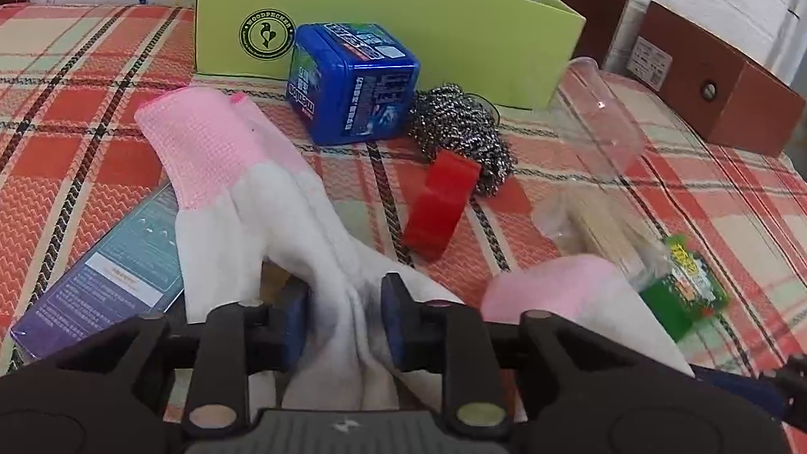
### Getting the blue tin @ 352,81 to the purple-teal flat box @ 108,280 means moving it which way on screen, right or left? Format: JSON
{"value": "left"}

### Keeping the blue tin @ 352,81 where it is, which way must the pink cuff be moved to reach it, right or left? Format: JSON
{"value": "right"}

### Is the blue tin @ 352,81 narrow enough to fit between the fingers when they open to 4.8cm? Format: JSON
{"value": false}

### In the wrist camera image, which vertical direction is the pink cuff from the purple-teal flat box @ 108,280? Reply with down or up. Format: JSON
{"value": "up"}

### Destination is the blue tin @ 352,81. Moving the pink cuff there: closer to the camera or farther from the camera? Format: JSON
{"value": "farther"}

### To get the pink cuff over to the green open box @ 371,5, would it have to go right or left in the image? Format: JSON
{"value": "right"}

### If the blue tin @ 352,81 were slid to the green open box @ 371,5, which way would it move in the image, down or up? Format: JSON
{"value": "up"}

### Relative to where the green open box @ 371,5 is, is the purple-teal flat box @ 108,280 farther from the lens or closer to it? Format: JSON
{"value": "closer"}

